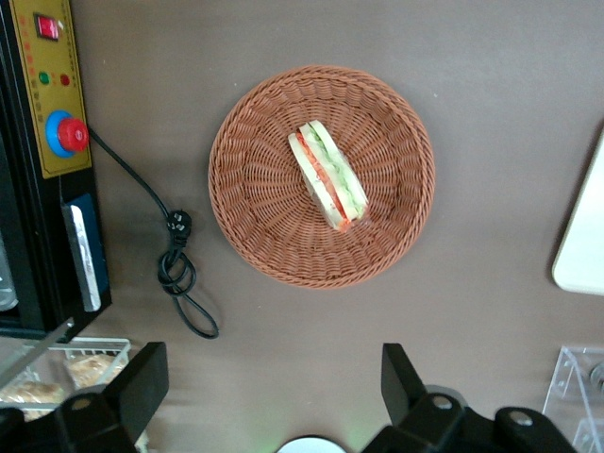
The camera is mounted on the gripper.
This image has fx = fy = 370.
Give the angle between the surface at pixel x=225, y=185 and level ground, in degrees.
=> about 60 degrees
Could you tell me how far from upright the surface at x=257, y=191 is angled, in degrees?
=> about 86 degrees
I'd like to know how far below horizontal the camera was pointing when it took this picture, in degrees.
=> about 71 degrees
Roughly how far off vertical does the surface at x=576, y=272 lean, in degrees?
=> about 89 degrees
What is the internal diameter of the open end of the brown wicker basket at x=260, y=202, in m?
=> about 0.27 m
